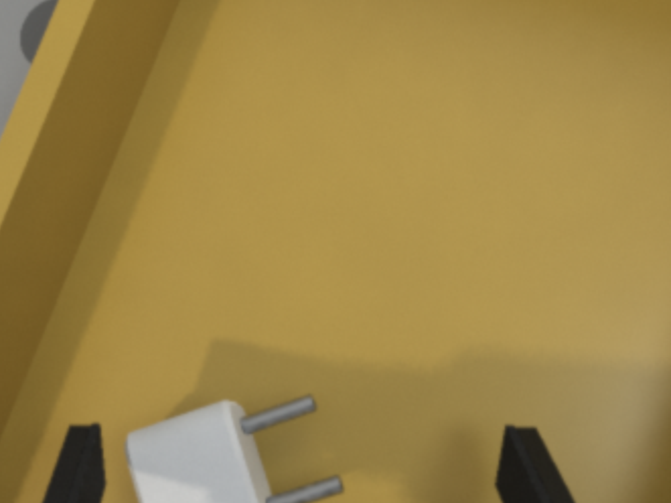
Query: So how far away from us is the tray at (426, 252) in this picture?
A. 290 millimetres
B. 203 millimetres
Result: B
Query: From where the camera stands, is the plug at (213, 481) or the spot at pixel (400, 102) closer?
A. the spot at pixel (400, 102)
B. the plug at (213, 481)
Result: B
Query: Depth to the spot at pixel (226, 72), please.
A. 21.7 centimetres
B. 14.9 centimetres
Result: A
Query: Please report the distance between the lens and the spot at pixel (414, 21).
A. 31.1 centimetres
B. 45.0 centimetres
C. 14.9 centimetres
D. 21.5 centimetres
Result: D
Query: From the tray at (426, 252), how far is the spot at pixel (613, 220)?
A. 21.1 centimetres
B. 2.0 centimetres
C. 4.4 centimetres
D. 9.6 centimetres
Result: C
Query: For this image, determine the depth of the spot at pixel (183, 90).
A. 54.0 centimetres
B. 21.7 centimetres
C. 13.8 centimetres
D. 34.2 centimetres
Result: B
